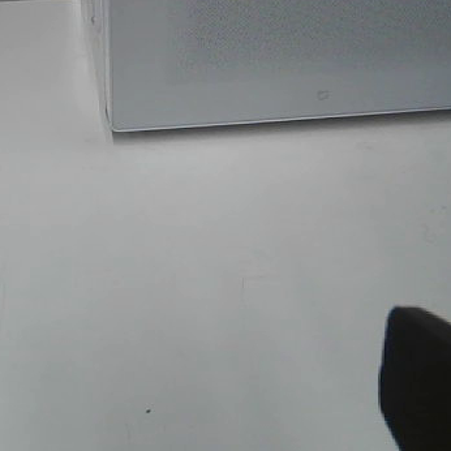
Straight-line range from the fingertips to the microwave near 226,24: 15.1 inches.
